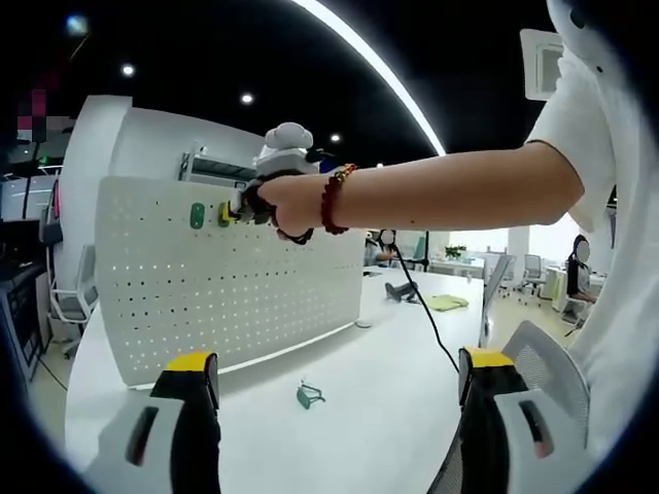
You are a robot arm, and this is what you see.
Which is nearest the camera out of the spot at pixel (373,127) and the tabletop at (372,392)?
tabletop at (372,392)
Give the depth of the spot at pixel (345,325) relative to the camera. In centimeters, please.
69.9
